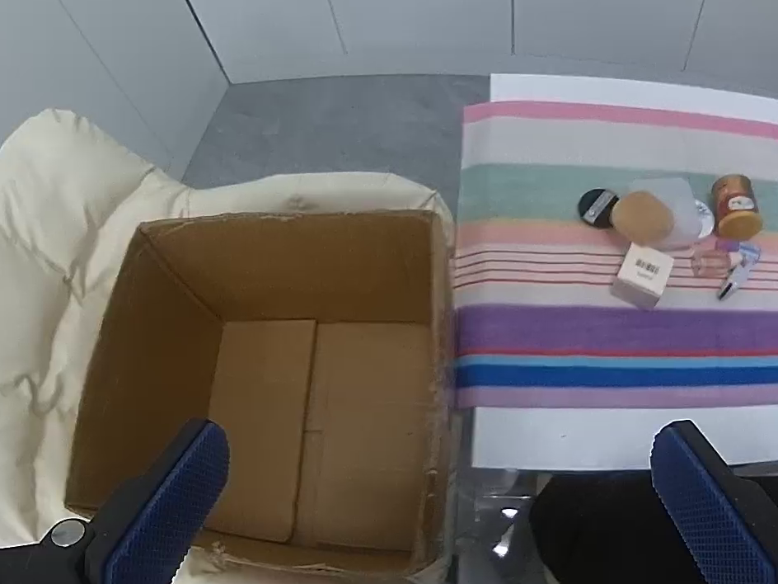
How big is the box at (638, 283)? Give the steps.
Real size ≈ 6.4 cm
Edges: (630, 304), (654, 249)
Size in pixels = √((654 − 630)² + (304 − 249)²) = 60 px
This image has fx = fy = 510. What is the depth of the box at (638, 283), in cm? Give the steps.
Distance = focal length × real size / size in pixels = 510 × 6.4 / 60 = 54.4 cm
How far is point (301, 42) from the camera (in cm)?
129.9
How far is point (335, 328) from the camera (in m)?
0.59
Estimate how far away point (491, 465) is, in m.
0.47
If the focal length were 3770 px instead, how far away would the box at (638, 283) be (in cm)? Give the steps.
Distance = focal length × real size / size in pixels = 3770 × 6.4 / 60 = 402.1 cm
